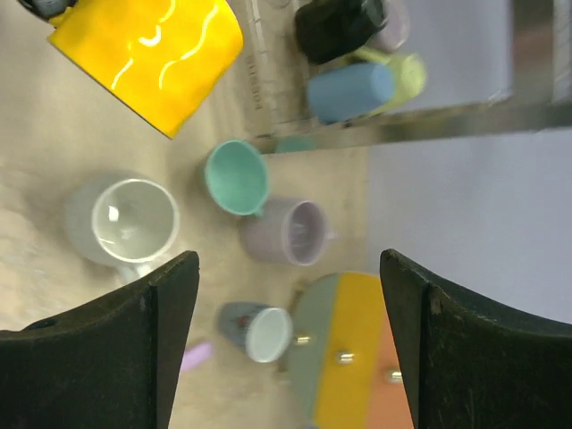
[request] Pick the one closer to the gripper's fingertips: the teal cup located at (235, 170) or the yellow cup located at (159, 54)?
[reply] The yellow cup
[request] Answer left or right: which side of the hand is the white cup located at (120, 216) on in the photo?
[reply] Left
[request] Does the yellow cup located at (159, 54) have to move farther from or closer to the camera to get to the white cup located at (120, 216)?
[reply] Farther
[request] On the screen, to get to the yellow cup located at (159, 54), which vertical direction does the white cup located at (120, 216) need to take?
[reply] Up
